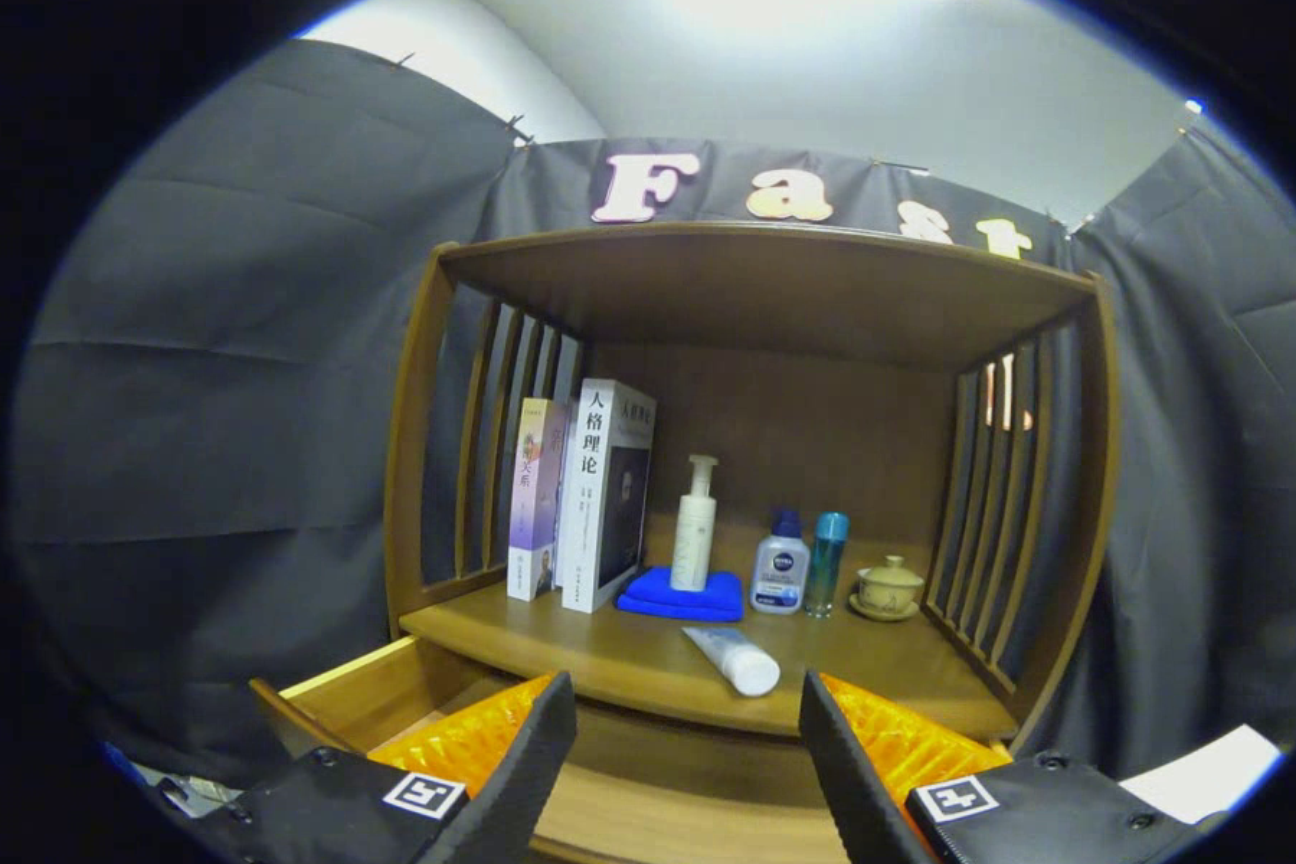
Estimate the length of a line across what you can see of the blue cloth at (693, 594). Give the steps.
Actual span ≈ 13.0 cm
Opposite edges: (625, 590), (742, 598)
Span in pixels = √((742 − 625)² + (598 − 590)²) = 117 px
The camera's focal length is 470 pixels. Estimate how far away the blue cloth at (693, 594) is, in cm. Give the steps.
Distance from the camera = focal length × actual span / span in pixels = 470 × 13.0 / 117 = 52.2 cm
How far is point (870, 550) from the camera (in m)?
0.608
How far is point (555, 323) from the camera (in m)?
0.558
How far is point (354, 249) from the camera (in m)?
0.670
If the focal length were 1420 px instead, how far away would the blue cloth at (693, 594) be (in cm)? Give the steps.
Distance from the camera = focal length × actual span / span in pixels = 1420 × 13.0 / 117 = 157.8 cm
